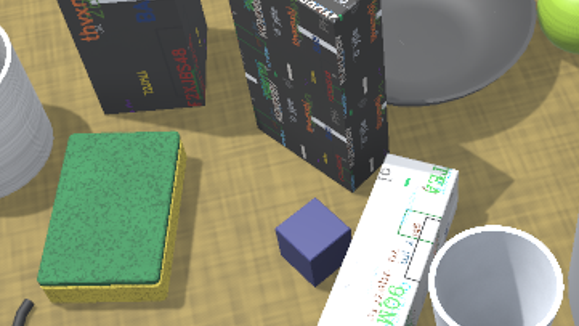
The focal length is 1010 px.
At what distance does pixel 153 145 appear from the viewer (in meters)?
0.664

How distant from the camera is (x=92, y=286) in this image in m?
0.614

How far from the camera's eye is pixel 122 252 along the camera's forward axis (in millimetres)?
617

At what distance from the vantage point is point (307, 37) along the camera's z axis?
1.842 feet

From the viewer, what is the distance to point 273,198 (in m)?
0.661

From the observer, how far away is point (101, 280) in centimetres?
60.7

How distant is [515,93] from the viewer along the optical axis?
0.690 metres

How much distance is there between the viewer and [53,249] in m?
0.624
